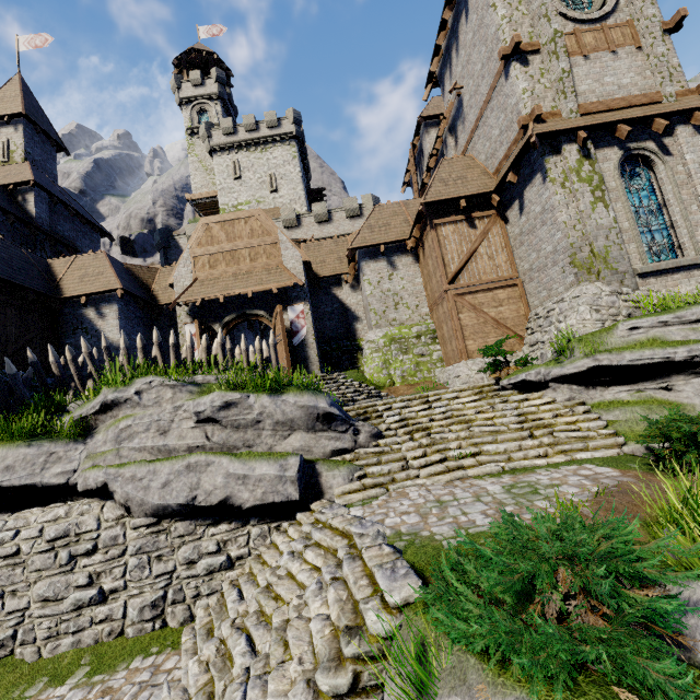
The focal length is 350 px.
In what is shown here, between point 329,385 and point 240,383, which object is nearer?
point 240,383

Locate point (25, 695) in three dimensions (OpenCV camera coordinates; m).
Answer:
(-5.73, 6.09, 6.18)

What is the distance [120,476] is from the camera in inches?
294

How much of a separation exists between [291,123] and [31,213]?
1147 inches

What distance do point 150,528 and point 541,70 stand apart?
18253 mm

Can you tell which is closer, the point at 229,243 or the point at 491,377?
the point at 491,377

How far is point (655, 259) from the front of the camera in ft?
37.3

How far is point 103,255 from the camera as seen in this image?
61.9ft

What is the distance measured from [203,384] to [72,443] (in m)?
3.14

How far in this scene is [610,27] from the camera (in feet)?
40.4

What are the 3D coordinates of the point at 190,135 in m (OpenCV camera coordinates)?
(-19.86, -26.83, 43.69)

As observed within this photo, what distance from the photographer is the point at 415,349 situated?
1616cm

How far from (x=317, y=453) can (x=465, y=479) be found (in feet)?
11.9

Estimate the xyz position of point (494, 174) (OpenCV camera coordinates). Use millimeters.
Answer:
(6107, -7398, 14750)

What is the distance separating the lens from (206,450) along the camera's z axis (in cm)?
841

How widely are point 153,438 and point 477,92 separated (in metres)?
17.9

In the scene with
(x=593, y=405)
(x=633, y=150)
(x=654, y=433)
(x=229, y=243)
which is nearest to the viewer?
(x=654, y=433)

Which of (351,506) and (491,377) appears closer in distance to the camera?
(351,506)

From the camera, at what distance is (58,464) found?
25.8ft

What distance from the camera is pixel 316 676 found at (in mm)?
3496

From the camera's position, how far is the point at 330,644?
12.9 feet

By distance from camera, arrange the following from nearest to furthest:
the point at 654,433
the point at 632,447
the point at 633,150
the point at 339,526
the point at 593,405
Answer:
1. the point at 339,526
2. the point at 654,433
3. the point at 632,447
4. the point at 593,405
5. the point at 633,150

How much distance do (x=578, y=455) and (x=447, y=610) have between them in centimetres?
647
